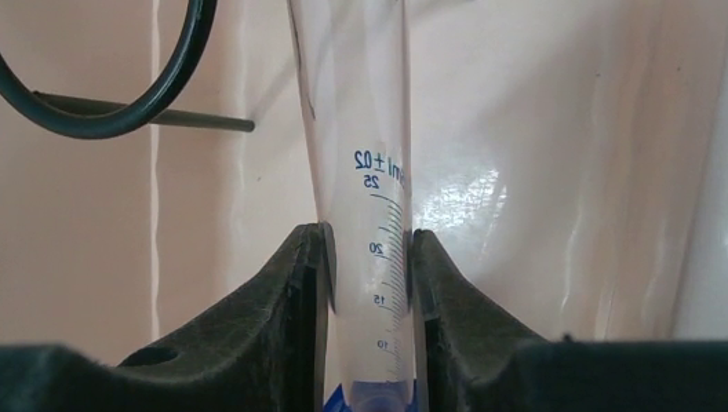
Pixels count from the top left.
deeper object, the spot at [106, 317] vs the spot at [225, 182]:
The spot at [225, 182].
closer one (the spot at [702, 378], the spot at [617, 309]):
The spot at [702, 378].
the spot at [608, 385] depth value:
32 mm.
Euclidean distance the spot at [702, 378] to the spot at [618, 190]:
197 mm.
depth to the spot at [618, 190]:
214 mm.
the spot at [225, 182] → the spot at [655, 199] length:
181 mm.
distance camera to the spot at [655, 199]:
209 mm.
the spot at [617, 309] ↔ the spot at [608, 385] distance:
211 mm.
